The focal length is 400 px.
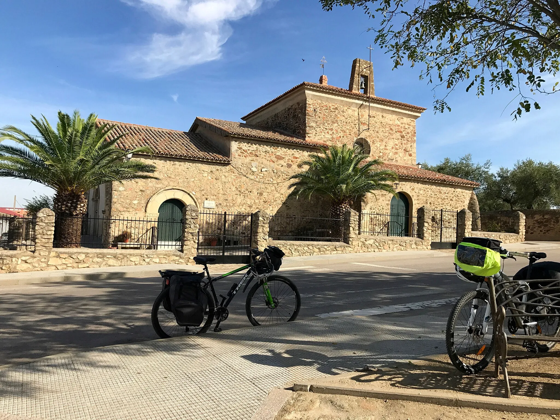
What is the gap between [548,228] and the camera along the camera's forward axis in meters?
25.7

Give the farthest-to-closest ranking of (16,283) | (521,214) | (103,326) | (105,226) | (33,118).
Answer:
(521,214) → (105,226) → (33,118) → (16,283) → (103,326)

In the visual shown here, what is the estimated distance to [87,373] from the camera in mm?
3559

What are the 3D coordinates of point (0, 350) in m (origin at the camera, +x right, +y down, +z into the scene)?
(-3.21, 1.61, 4.59)

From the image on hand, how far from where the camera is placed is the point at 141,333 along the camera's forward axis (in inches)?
208

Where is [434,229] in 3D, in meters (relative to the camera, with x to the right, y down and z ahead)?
(8.63, 1.08, 22.31)

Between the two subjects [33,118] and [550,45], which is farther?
[33,118]

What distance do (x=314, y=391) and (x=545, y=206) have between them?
36697 millimetres

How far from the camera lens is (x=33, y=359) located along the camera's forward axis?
430 cm

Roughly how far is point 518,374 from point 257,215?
12.6m

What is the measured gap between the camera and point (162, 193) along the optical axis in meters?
18.3

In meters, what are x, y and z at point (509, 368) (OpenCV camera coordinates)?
(2.15, 1.48, 3.75)

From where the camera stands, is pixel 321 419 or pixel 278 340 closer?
pixel 321 419

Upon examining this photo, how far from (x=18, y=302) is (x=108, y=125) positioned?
1333 centimetres

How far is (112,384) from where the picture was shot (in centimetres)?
333

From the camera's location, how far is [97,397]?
3105 mm

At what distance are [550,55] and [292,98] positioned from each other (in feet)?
56.3

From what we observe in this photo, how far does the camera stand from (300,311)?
261 inches

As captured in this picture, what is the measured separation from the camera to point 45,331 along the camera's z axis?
5426 millimetres

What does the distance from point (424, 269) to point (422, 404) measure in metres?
10.3

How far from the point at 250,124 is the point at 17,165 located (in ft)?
54.9

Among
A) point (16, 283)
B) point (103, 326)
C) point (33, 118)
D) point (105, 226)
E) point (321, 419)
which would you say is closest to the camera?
point (321, 419)
